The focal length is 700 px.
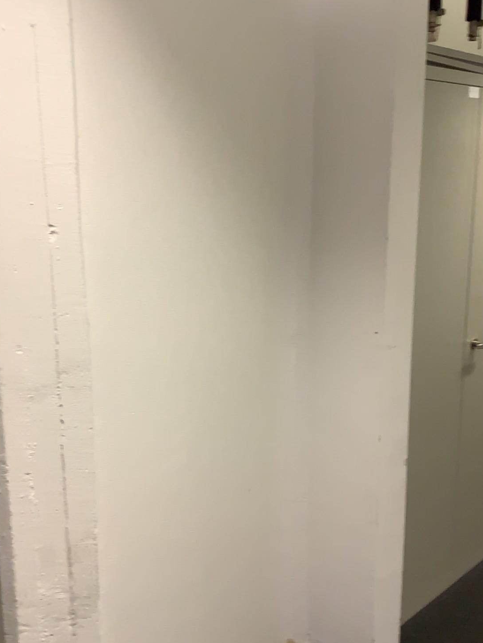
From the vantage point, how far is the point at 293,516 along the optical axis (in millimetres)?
2295

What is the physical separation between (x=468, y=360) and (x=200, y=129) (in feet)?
4.78

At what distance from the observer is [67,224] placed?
152cm

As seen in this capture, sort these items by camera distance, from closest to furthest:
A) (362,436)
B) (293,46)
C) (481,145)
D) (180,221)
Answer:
1. (180,221)
2. (293,46)
3. (362,436)
4. (481,145)

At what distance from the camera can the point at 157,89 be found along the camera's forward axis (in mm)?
1657

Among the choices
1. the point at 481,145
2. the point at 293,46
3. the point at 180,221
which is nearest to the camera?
the point at 180,221

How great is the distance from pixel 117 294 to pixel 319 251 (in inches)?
27.0

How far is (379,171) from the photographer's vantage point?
1.92m

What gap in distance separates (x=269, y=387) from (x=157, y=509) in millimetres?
513

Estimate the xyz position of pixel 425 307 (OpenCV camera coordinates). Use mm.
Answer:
(618, -46, 2386)

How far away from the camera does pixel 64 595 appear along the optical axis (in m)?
1.66

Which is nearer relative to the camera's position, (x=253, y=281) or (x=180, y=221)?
(x=180, y=221)

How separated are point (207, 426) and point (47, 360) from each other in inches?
23.1

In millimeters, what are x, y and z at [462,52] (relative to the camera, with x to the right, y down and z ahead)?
(749, -913, 2406)

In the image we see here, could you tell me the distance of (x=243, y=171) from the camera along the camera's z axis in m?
1.92

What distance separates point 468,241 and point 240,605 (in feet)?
4.78

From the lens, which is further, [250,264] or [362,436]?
[362,436]

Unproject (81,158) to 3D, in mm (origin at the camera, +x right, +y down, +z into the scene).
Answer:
(-350, -355, 1523)

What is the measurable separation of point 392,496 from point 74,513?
100 cm

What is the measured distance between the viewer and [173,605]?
1.98 metres

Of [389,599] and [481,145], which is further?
[481,145]

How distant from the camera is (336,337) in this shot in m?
2.11

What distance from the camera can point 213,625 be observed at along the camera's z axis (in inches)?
83.5
